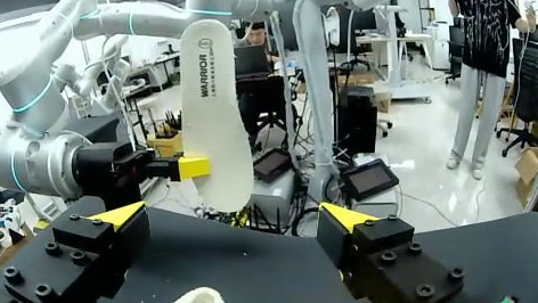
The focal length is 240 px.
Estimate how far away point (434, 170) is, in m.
1.300
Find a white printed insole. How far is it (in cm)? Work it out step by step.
Location: (213, 132)
Edge pixels: (183, 121), (238, 112)
Span in pixels = √((238 − 183)² + (121 − 112)²) = 56 px
True span ≈ 6.9 cm
Distance = focal length × true span ÷ span in pixels = 240 × 6.9 ÷ 56 = 29.6 cm
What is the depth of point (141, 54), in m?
5.766
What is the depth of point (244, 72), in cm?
160.4
